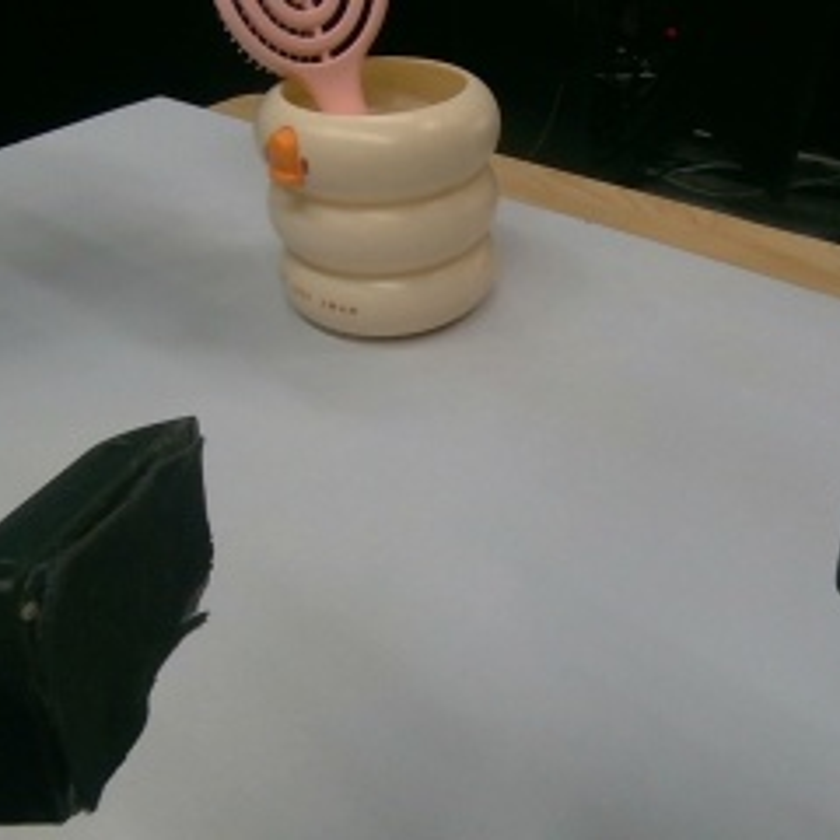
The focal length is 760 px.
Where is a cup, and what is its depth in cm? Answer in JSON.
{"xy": [383, 194], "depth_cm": 29.5}
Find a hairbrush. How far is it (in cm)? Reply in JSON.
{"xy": [281, 36], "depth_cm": 28.8}
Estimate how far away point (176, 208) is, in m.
0.46
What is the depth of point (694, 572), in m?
0.24
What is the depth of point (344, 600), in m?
0.24
